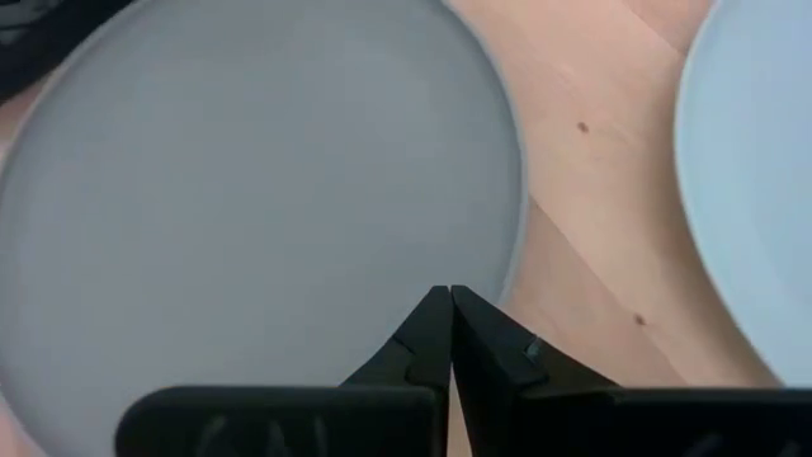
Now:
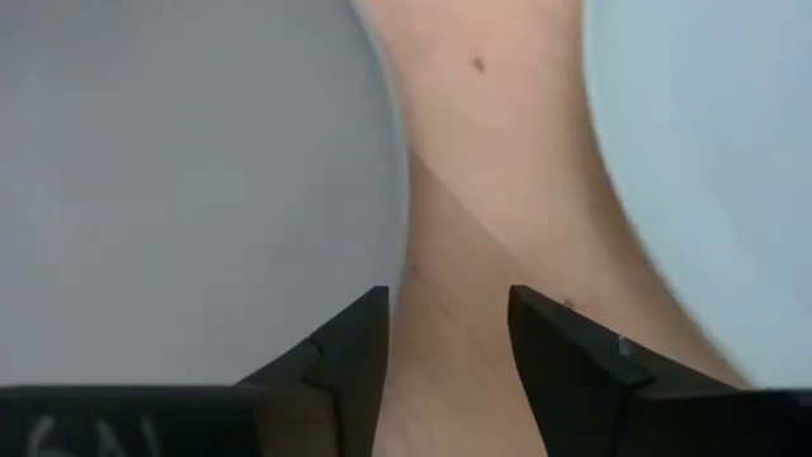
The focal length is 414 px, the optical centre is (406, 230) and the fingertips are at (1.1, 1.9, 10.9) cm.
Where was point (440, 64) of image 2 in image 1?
[553, 123]
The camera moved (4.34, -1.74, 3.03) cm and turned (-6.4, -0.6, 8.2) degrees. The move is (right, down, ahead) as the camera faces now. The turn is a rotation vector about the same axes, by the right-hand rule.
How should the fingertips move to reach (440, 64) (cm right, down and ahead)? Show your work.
Match in image 1: (553, 123)
Lens distortion: small
Without the rotation = (553, 123) rotated by (6.4, 0.6, -8.2) degrees = (543, 50)
Shift in x = 543 - 440 = 103 px
Pixels from centre = 543 - 406 = 137 px
Depth = (focal length · move right - pixels from centre · move ahead) / shift = (414 · 4.34 - 137 · 3.03) / 103 = (1796.76 - 415.11) / 103 = 1381.65 / 103 = 13.4 cm
Right of the camera = (x - centre x) · depth / focal length = (440 - 406) · 13.4 / 414 = 1.1 cm
Down from the camera = (y - centre y) · depth / focal length = (64 - 230) · 13.4 / 414 = -5.4 cm
From the fingertips = (right, down, depth) - fingertips = (1.1, -5.4, 13.4) - (1.1, 1.9, 10.9) = (0.0, -7.3, 2.5) cm
Between the fingers? no
